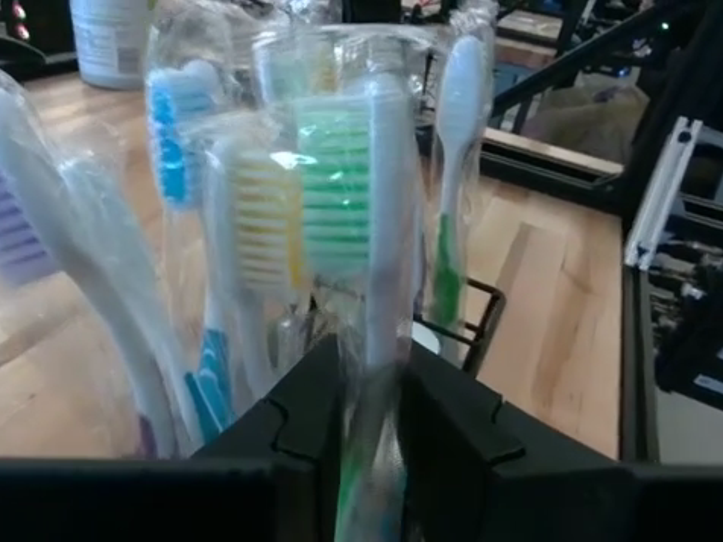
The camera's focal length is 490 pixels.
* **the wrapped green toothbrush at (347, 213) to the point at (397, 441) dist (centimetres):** 4.5
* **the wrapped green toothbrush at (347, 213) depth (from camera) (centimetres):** 8.2
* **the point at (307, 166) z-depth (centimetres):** 8.2
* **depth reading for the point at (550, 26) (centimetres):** 177.6
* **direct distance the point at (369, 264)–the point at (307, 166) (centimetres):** 2.0
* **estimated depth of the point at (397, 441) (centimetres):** 9.5
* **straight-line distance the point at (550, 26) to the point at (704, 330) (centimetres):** 152.6
